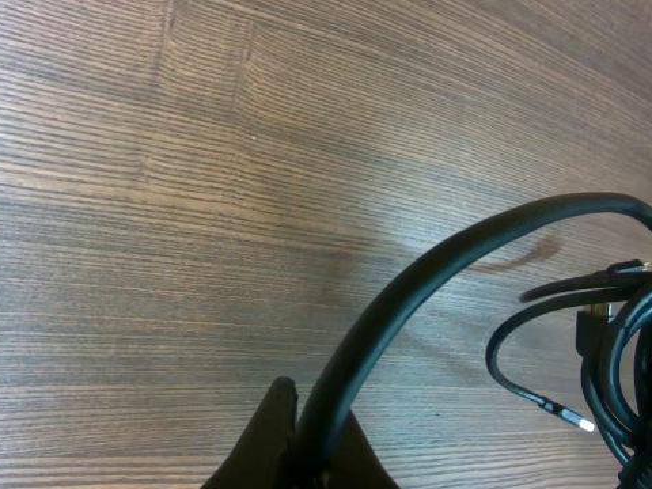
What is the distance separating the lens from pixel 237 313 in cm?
22.8

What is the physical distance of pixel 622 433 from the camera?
180 millimetres

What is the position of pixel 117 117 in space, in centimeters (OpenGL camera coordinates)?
(-9.1, 5.5, -18.7)

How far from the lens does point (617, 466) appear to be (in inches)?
16.77

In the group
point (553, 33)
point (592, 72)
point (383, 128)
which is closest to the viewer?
point (383, 128)

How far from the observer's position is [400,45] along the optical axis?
0.786 feet

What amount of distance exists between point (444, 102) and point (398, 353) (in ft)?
0.509

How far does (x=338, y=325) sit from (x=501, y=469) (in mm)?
207

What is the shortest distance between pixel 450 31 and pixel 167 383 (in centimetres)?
24.6

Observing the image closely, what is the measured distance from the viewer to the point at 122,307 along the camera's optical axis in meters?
0.203

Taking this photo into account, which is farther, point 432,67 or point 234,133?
point 432,67

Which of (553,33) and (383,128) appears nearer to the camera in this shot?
(383,128)

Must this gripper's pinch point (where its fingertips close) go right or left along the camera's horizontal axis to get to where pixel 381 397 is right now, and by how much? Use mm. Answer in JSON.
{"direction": "right", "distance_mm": 40}

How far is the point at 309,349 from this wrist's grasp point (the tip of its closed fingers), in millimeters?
159

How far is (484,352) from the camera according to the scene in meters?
0.315

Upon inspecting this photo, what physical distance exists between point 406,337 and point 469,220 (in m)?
0.085

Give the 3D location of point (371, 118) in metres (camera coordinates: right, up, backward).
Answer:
(0.024, 0.068, -0.241)

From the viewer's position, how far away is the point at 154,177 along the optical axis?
0.650 ft

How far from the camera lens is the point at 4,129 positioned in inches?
6.70

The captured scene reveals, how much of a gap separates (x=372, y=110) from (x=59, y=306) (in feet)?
0.600

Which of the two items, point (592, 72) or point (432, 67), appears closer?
point (432, 67)

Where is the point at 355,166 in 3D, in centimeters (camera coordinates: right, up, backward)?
(1.6, 4.3, -24.2)

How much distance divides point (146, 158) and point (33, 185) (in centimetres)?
4.7

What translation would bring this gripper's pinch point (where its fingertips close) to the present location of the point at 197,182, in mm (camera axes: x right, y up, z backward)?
(-56, 63, -112)

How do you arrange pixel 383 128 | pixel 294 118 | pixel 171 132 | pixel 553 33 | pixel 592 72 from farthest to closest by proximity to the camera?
pixel 592 72 → pixel 553 33 → pixel 383 128 → pixel 294 118 → pixel 171 132

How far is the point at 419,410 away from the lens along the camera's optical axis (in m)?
0.298

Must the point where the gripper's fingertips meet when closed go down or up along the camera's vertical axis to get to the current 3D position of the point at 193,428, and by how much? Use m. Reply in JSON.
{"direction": "down", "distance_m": 0.064}
